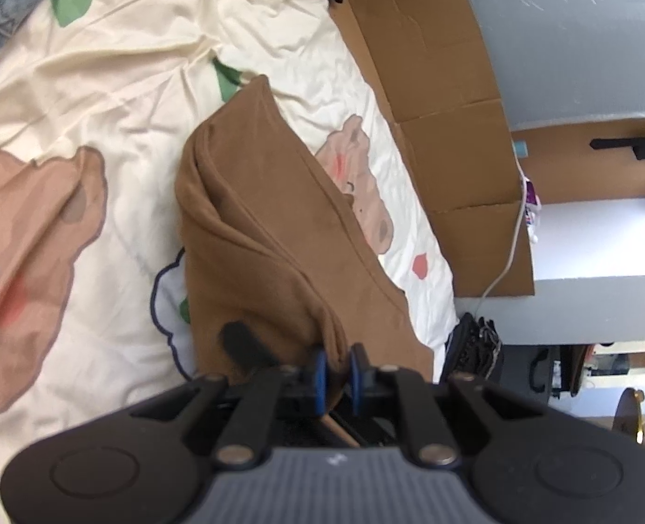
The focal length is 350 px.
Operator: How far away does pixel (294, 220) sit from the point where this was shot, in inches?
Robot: approx. 13.7 in
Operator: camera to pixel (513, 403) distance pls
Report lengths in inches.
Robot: approx. 2.9 in
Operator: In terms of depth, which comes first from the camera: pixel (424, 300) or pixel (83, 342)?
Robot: pixel (83, 342)
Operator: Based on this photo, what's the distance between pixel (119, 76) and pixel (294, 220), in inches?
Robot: approx. 8.6 in
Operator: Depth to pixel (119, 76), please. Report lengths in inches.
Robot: approx. 8.0 in
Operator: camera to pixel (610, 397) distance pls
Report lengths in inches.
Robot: approx. 61.8 in
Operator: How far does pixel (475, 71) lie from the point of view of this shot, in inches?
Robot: approx. 21.1 in
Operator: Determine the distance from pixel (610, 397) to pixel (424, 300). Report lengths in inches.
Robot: approx. 84.5 in
